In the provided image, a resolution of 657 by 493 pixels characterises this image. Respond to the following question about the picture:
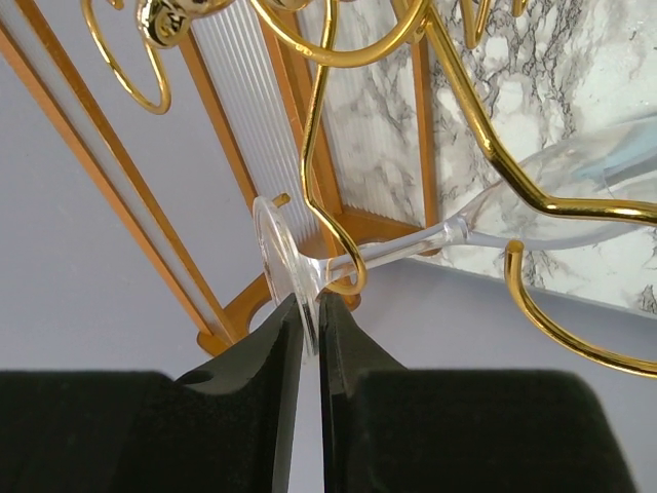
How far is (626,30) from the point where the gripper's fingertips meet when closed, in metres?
0.320

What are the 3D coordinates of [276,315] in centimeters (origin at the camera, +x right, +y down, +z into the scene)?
(-1.6, 1.8, 11.6)

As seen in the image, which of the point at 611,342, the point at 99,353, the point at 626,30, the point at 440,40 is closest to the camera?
the point at 440,40

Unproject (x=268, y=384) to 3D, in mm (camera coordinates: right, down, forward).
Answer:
(-12, 24, 73)

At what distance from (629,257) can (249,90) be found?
1.431 feet

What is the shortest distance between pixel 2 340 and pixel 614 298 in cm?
69.6

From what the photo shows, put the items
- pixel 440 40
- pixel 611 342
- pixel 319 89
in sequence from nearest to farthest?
pixel 440 40 < pixel 319 89 < pixel 611 342

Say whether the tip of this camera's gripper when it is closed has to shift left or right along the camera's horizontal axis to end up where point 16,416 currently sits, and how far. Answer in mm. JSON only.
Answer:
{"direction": "left", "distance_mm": 17}

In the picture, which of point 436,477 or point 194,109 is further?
point 194,109

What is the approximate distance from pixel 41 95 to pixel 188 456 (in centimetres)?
36.1

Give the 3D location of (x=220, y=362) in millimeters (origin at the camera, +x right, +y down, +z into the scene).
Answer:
(-24, 23, 84)

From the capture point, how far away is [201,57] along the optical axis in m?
0.383

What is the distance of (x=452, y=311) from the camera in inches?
22.71

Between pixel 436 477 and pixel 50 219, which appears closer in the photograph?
pixel 436 477

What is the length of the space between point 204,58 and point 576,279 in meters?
0.464

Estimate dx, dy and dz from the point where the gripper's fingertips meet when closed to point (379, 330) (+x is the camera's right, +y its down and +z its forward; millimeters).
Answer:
(77, 97, 447)

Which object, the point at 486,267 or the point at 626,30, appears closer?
the point at 626,30

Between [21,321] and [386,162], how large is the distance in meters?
0.486

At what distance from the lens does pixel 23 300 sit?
0.467 meters

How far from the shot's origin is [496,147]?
8.0cm

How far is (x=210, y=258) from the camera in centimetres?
62.9

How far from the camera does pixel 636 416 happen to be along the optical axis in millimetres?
397

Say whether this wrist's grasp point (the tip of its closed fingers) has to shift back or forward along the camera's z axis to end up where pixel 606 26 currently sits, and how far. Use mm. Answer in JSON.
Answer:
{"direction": "forward", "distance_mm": 148}

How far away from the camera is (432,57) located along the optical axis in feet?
1.298

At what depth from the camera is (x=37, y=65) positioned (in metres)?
0.288

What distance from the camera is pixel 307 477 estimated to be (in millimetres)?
466

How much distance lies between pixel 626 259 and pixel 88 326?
25.02 inches
